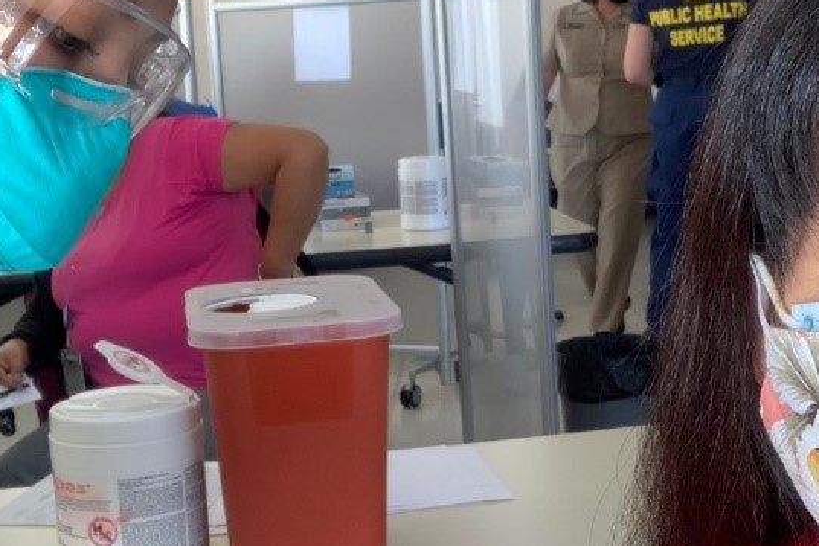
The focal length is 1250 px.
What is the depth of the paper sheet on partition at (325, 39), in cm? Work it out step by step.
Endpoints: (322, 6), (322, 83)
Real size: about 26.6 cm
Apparent size = 83 - 6 = 77 px
Distance from the camera = focal length * real size / apparent size = 1250 * 26.6 / 77 = 431.8 cm
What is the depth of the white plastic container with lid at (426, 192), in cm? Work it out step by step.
Endpoints: (421, 155), (425, 231)
Real size: about 23.3 cm
Apparent size = sqrt((425 - 421)^2 + (231 - 155)^2) = 76 px
Distance from the camera = focal length * real size / apparent size = 1250 * 23.3 / 76 = 383.2 cm
